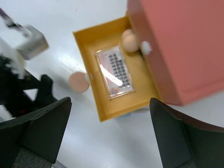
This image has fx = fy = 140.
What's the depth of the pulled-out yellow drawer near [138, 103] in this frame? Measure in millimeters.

309

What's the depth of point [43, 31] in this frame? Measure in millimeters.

417

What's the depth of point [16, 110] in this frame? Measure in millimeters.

226

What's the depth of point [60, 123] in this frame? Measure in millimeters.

123

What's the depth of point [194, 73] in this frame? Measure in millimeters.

176

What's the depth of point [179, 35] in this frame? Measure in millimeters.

183

